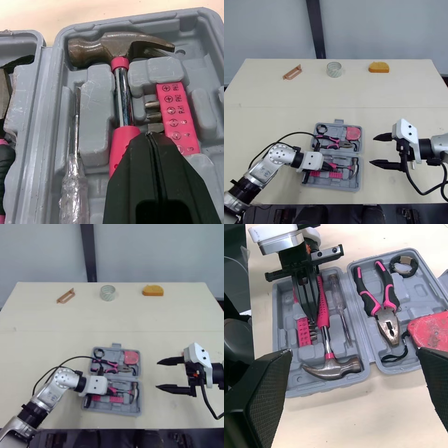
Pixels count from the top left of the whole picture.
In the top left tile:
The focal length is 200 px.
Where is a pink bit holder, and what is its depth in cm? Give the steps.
Position in the image: (177, 116)
Edges: (162, 122), (191, 115)
Size in pixels = sqrt((191 - 162)^2 + (122 - 115)^2) = 30 px
Real size ≈ 1.6 cm
Distance from the camera = focal length * real size / size in pixels = 200 * 1.6 / 30 = 10.7 cm
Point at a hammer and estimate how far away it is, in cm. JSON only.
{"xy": [118, 51], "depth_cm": 13.9}
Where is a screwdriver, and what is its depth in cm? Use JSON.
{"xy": [74, 198], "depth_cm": 10.1}
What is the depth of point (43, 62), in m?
0.14
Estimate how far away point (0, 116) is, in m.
0.12
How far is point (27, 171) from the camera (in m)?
0.10
